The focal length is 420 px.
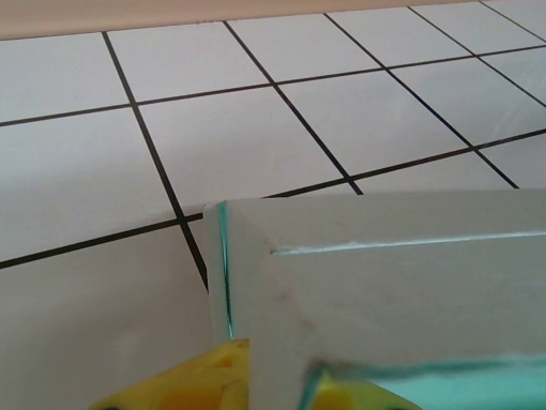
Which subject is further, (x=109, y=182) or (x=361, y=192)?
(x=361, y=192)

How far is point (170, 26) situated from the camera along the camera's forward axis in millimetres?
339

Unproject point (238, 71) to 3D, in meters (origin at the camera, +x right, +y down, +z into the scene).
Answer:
(-0.026, -0.097, 0.308)

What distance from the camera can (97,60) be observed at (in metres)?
0.291

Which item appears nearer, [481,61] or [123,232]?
[123,232]

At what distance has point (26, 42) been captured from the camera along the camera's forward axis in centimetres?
29.3

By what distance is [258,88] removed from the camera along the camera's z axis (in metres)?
0.298

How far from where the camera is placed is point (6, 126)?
0.764ft

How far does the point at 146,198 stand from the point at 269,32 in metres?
0.209

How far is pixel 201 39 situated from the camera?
1.091 ft

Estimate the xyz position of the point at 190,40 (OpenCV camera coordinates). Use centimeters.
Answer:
(-6.5, -12.9, 32.9)

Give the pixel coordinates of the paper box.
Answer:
(418,283)

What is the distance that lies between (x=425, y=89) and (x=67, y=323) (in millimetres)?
293

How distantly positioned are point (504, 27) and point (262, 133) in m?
0.323

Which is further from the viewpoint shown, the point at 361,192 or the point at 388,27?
the point at 388,27

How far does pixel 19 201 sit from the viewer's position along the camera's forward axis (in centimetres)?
19.9

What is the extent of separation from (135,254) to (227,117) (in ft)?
0.382

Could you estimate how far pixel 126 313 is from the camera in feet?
0.561
